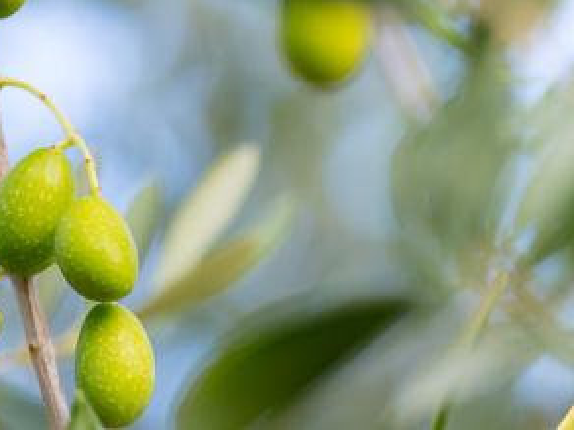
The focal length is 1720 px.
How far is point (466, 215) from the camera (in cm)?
33.3
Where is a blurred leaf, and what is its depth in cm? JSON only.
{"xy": [227, 262], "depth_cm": 36.2}
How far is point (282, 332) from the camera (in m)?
0.293
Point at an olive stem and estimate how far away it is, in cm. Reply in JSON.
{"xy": [63, 124], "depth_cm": 28.1}
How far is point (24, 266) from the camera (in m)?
0.275
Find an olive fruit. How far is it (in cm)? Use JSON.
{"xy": [30, 211], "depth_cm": 27.4}
